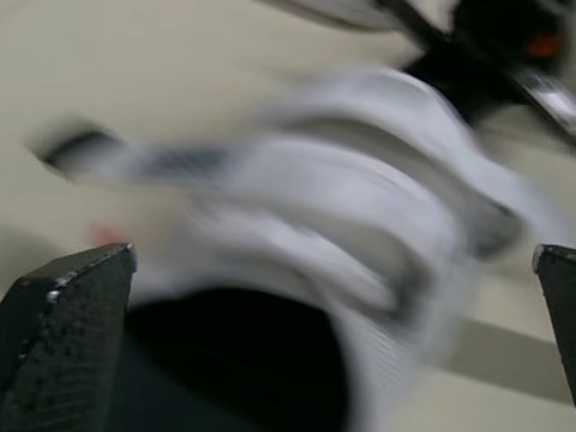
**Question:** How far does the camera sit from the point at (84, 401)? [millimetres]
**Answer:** 76 mm.

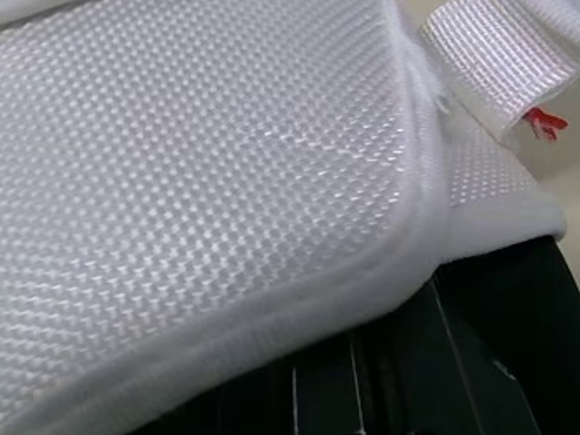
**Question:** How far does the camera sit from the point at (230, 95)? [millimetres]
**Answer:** 71 mm.

